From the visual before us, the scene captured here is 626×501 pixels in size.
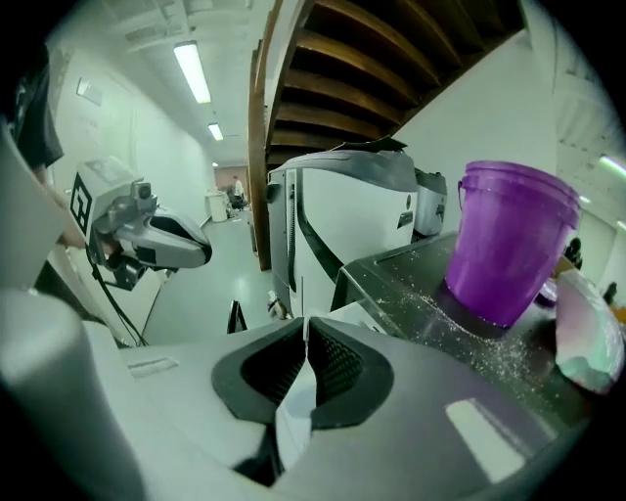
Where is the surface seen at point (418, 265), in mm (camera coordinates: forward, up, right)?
(216, -32, 180)

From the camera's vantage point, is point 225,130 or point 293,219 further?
point 225,130

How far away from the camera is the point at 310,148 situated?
1348 mm

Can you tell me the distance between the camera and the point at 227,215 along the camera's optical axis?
4.078 metres

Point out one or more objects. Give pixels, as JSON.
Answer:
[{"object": "thin white plastic scoop", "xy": [295, 406]}]

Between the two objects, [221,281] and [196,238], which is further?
[221,281]

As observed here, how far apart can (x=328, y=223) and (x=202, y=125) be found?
14.264 feet

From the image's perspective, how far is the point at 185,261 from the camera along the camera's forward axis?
0.416 ft

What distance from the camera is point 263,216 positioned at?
1423 mm

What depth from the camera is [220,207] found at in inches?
146.40

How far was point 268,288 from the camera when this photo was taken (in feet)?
4.559

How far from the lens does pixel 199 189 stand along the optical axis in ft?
9.837

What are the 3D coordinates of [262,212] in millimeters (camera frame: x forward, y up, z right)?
(1403, 338, -483)

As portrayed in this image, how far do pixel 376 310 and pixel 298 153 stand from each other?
171.7 cm

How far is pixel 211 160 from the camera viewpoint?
3460 mm

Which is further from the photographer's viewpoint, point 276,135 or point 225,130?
point 225,130

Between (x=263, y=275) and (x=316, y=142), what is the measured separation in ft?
4.962

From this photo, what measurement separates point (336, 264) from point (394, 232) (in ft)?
0.728
